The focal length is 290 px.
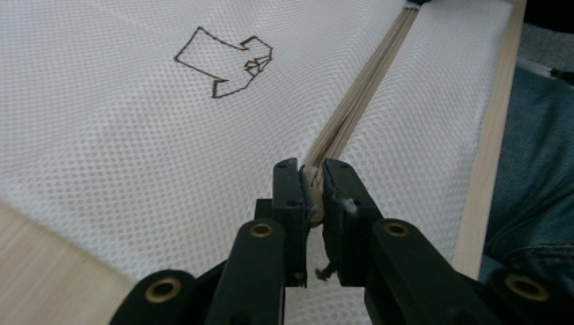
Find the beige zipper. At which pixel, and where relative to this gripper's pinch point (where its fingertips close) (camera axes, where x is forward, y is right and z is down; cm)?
(351, 102), offset (8.9, 3.5, -4.9)

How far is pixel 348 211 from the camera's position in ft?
0.248

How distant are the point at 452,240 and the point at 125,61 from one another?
0.239 metres

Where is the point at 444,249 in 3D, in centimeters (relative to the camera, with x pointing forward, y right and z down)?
(16.1, 8.7, 4.8)

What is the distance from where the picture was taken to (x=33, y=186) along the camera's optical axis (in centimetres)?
16.0

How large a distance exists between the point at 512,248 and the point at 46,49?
396mm

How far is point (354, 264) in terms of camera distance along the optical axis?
3.02 inches

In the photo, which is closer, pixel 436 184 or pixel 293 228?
pixel 293 228

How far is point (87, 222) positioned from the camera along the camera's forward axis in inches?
6.05

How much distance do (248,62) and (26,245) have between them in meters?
0.168

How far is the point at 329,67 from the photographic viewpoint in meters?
0.216

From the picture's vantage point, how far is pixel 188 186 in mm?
168

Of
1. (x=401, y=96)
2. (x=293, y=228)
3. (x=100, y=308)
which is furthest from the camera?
(x=401, y=96)

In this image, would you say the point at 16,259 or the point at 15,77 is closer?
the point at 16,259

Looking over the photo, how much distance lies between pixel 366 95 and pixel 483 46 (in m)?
0.104

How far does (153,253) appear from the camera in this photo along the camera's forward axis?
150mm

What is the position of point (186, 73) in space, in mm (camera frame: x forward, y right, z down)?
(203, -70, -62)

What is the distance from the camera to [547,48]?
1.196 metres
